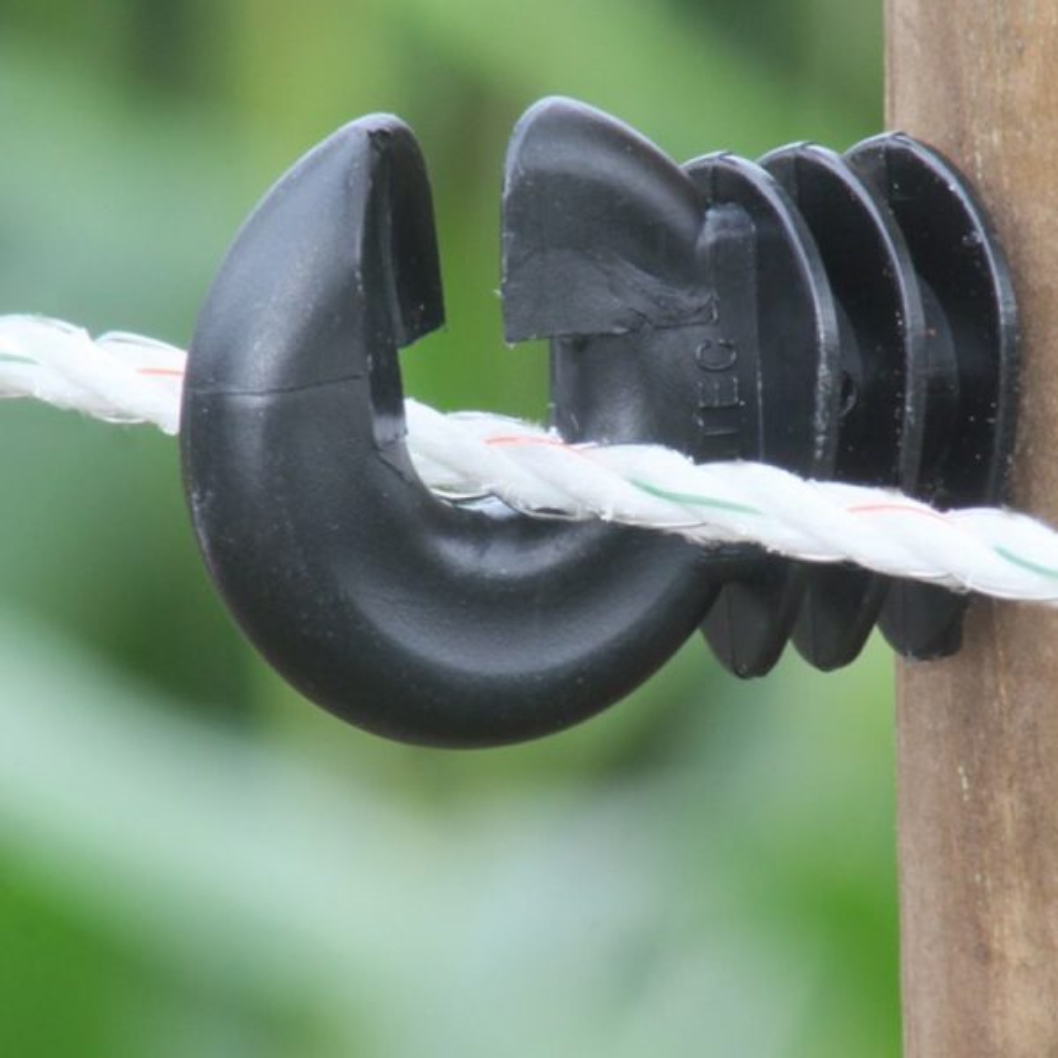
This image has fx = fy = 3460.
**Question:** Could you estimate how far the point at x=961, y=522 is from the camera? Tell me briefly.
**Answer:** It's roughly 0.247 m from the lens.

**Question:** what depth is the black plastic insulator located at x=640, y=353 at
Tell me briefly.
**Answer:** Somewhere near 0.249 m.

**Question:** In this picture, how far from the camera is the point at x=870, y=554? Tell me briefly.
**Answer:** 0.243 m from the camera.

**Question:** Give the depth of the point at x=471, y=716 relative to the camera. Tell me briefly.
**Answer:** 0.249 m from the camera.

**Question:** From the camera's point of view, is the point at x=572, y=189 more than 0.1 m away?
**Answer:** yep

